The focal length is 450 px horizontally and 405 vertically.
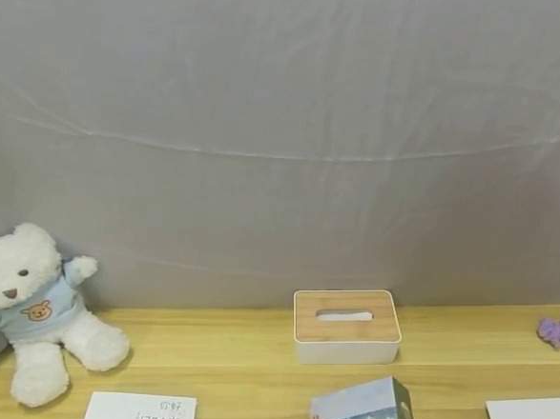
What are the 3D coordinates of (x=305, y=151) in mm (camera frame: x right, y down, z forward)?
(32, -78, 568)

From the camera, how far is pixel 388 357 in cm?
70.4

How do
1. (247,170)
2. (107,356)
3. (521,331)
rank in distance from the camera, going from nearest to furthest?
(247,170), (107,356), (521,331)

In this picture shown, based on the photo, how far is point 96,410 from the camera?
0.588 metres

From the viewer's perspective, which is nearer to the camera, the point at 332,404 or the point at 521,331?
the point at 332,404

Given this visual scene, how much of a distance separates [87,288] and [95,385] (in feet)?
0.615

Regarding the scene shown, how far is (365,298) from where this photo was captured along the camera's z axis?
2.463ft

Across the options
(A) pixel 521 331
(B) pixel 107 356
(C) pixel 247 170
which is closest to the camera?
(C) pixel 247 170

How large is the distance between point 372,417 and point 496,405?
0.664 ft

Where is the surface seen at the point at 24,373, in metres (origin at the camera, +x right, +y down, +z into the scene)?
(-0.356, 0.252, 0.626)

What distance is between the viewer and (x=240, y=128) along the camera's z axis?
55.1 centimetres

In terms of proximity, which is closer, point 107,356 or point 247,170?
point 247,170

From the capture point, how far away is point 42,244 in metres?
0.684

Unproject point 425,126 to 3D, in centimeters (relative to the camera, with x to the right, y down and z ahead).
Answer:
(17.2, -10.7, 54.1)

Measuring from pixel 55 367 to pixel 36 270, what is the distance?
15.8 cm

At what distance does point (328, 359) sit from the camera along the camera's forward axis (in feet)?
2.286

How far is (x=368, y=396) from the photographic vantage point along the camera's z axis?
1.897ft

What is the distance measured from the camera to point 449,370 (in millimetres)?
683

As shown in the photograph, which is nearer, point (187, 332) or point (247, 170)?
point (247, 170)

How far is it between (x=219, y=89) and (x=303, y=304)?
0.400 meters

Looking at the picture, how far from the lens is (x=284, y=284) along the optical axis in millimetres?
766

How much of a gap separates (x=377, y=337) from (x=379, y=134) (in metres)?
0.341

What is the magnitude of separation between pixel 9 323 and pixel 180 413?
294 mm
